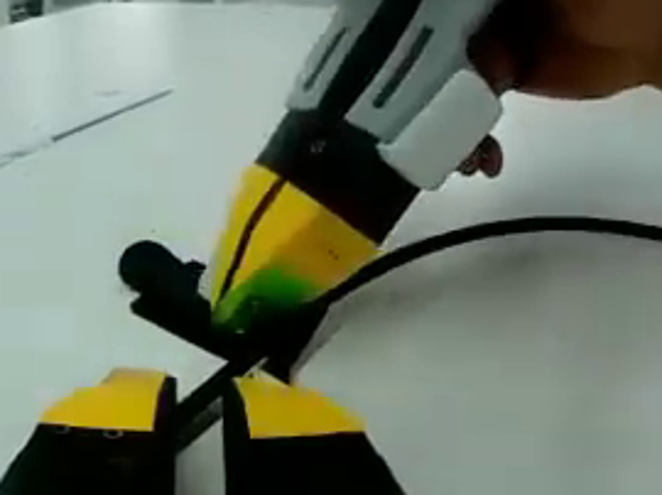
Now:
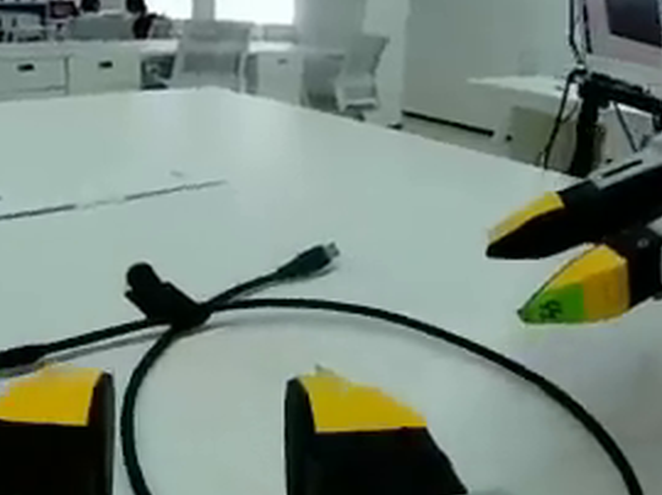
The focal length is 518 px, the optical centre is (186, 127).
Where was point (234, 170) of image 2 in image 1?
[179, 75]
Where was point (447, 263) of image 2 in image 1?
[531, 135]
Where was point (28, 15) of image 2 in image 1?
out of view
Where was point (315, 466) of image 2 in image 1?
on the gripper
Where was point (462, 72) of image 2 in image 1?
out of view
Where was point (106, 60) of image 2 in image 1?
out of view
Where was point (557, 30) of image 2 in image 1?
out of view
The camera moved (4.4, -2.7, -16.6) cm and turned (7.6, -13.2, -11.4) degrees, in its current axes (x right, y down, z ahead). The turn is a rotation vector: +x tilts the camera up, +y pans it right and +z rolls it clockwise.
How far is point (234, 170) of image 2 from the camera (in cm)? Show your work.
In image 1: (179, 75)
Lens distortion: small
Corrected for the turn = (179, 75) rotated by (-7.6, 13.2, 11.4) degrees = (303, 155)
Shift in x = 303 − 234 = 69 px
Pixels from centre = 303 − 186 = 117 px
Depth = (focal length × move right − pixels from centre × move ahead) / shift = (518 × 4.4 − 117 × (-16.6)) / 69 = (2279.2 − (-1942.2)) / 69 = 4221.4 / 69 = 61.2 cm
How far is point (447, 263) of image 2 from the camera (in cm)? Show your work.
In image 1: (531, 135)
Lens distortion: too large to triangulate
Estimated depth ≈ 37.0 cm
